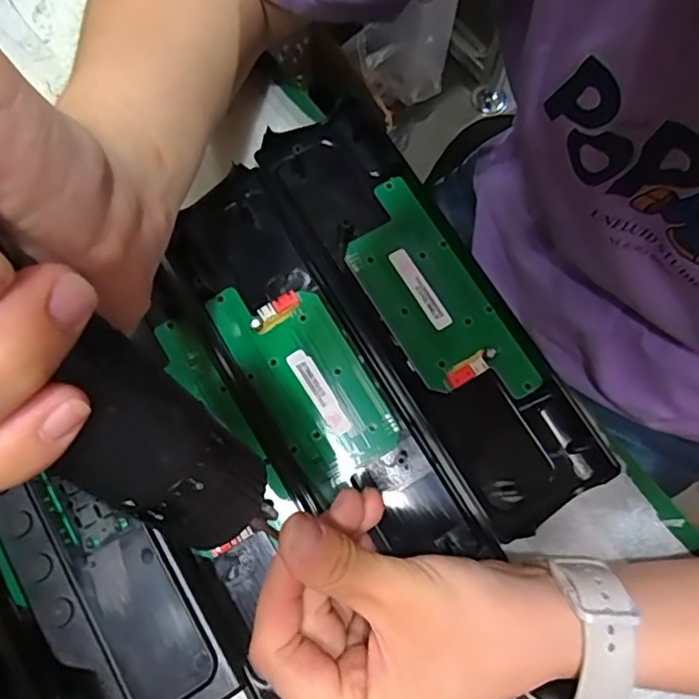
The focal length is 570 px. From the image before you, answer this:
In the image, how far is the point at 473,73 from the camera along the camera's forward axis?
1213mm

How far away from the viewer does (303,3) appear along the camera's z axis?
0.956ft

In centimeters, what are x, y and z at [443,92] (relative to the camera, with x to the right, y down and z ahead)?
(19.7, -53.6, 119.5)

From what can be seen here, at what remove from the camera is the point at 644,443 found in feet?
1.559

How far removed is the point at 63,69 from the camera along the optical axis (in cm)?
34.6

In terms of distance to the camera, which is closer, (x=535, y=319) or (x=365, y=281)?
(x=365, y=281)

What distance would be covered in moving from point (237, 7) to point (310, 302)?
140 mm

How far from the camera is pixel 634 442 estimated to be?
1.567 feet

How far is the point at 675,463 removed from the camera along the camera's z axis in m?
0.480

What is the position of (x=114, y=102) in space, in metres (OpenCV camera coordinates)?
(-0.072, -0.075, 0.174)

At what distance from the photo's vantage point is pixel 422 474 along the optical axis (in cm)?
29.1

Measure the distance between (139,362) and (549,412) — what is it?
224 mm

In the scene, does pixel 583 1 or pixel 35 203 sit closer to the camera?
pixel 35 203

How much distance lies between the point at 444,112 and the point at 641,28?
105.9 centimetres

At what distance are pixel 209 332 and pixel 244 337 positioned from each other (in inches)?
0.74

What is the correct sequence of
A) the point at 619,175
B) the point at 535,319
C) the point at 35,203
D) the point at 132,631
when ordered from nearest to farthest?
the point at 35,203 < the point at 132,631 < the point at 619,175 < the point at 535,319

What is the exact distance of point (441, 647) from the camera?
0.628 feet

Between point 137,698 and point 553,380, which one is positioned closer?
point 137,698

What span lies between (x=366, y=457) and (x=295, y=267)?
0.363 ft

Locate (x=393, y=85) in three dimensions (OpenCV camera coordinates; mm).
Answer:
(82, -497, 1075)

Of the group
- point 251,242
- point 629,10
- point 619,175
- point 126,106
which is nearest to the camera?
point 126,106

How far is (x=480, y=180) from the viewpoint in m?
0.466

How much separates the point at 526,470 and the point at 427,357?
7.6cm
